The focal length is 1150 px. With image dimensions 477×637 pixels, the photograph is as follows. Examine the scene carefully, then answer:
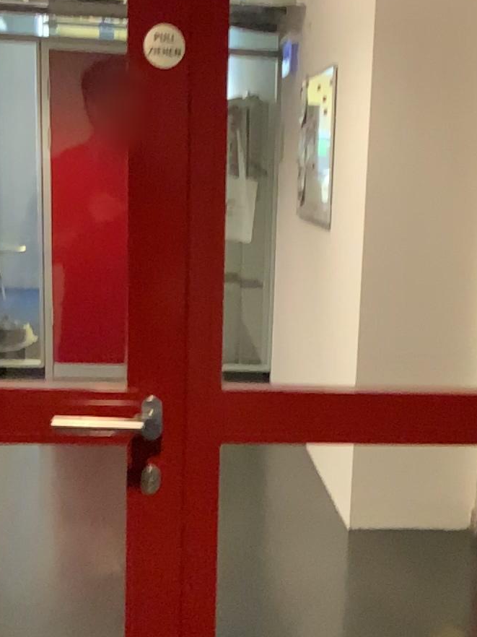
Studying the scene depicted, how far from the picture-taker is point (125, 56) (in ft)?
5.82

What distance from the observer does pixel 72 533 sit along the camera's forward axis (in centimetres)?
449

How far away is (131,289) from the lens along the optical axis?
183 cm

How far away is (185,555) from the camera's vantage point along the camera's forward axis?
187 centimetres

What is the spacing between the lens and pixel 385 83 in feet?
14.8

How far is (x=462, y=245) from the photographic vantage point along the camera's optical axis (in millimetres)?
4537

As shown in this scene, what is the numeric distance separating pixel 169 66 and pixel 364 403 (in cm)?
62

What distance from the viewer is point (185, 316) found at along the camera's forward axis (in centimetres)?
183

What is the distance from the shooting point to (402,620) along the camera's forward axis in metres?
3.71

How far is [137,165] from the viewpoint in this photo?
1.80 m

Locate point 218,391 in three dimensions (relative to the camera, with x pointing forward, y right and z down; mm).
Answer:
(1873, -33, 119)

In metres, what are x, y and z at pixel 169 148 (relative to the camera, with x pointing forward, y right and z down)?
(1.78, -0.10, -0.25)

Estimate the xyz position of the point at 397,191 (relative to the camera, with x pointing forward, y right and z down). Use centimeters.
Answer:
(456, 62, -49)
